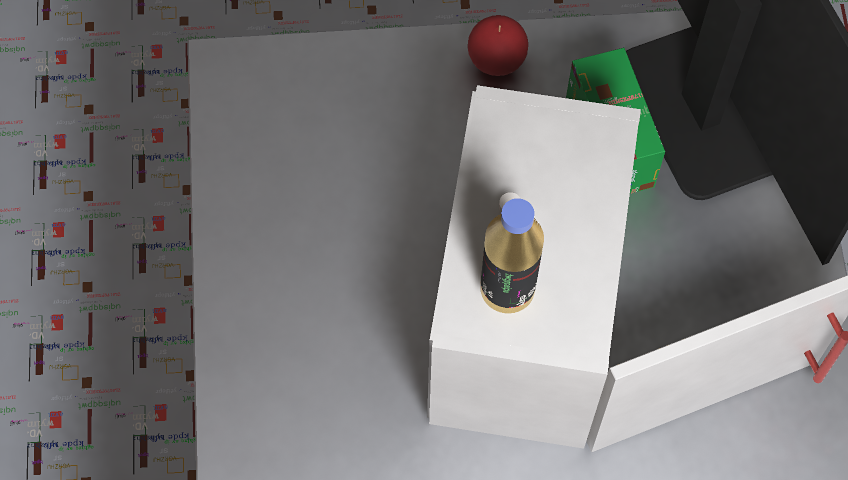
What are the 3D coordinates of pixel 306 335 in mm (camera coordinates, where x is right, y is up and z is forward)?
(-135, -110, 1947)

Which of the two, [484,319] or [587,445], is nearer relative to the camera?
[484,319]

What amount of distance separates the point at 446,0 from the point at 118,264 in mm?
746

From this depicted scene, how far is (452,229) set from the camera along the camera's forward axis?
1.73m

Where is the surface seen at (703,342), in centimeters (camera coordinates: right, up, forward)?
(27.8, -10.2, 168.6)

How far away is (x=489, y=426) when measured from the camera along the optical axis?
187.7cm

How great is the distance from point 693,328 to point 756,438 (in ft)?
0.48

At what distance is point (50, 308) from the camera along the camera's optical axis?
2758mm

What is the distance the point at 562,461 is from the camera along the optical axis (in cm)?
188.8

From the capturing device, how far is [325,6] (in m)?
3.00

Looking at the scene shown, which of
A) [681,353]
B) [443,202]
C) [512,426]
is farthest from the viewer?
[443,202]

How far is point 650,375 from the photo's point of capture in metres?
1.71

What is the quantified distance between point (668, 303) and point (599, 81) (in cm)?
27.1

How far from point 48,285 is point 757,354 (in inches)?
54.16

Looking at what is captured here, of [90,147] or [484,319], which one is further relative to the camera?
[90,147]

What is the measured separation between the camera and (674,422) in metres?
1.91

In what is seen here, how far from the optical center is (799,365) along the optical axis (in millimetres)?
1914
